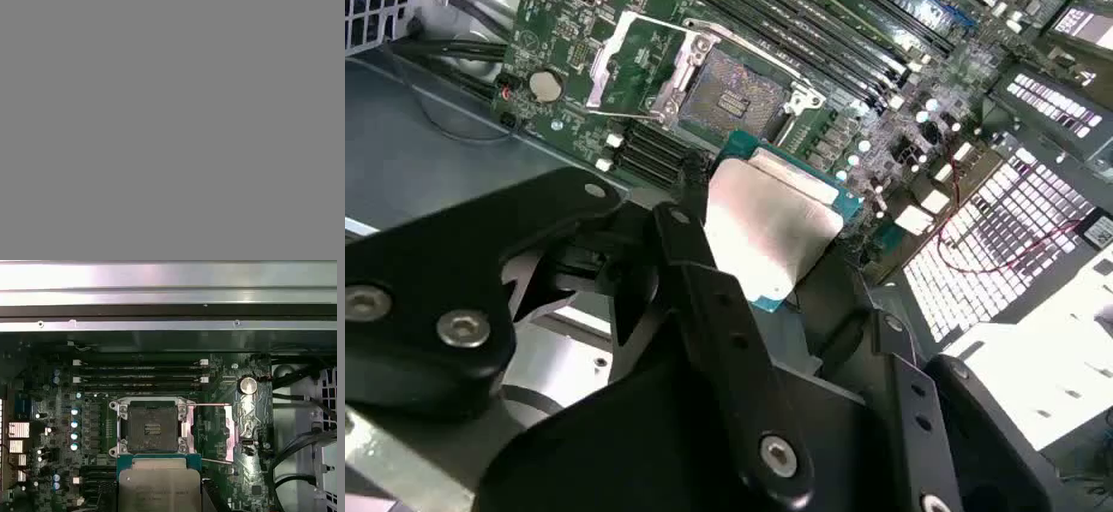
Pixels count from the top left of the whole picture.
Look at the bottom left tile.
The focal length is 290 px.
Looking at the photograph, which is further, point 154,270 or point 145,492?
point 154,270

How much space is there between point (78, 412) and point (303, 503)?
293 millimetres

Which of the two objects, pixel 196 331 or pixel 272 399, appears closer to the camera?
pixel 196 331

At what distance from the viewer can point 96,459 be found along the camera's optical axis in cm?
33.9

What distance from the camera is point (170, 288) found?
379 millimetres

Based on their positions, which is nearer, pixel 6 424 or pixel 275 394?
pixel 6 424

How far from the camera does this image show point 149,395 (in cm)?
34.6

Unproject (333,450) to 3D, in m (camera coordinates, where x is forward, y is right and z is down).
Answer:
(0.275, 0.147, 0.059)

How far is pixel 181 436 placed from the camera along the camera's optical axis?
34.2 centimetres

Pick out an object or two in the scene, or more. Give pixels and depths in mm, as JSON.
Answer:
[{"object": "cpu cover", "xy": [230, 436], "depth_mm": 352}]

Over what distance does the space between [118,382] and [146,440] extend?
0.076 metres

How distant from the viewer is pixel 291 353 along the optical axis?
368mm

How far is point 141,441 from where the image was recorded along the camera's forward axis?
341 mm

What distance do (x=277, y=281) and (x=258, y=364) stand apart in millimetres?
121

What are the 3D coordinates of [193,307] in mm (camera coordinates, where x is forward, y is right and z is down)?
(204, 17, -55)

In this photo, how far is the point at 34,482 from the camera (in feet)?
1.078

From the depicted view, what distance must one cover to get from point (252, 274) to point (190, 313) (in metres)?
0.228

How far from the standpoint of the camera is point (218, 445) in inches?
13.80
